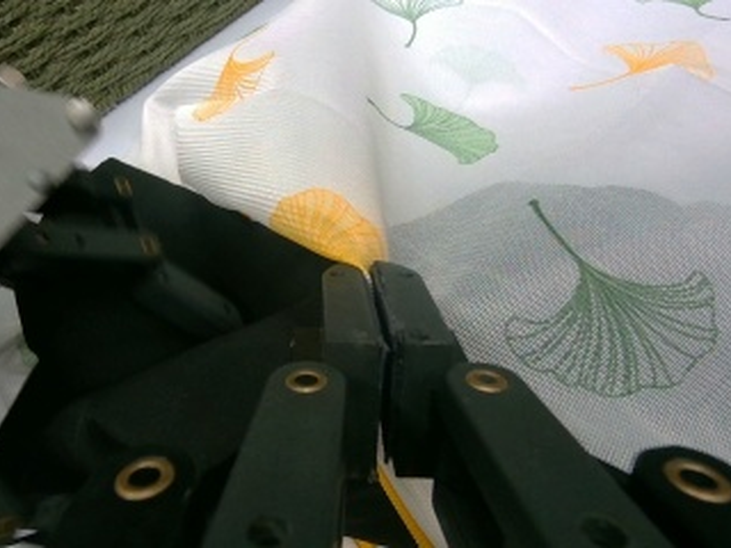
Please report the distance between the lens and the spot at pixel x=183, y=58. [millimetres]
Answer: 295 millimetres
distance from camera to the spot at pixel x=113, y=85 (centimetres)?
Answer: 26.9 centimetres
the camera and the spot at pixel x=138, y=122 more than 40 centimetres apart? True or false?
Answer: False
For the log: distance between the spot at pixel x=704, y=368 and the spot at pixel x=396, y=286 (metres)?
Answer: 0.163 metres
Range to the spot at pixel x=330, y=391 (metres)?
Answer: 0.068 metres
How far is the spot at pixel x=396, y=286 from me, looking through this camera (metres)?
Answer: 0.098 metres
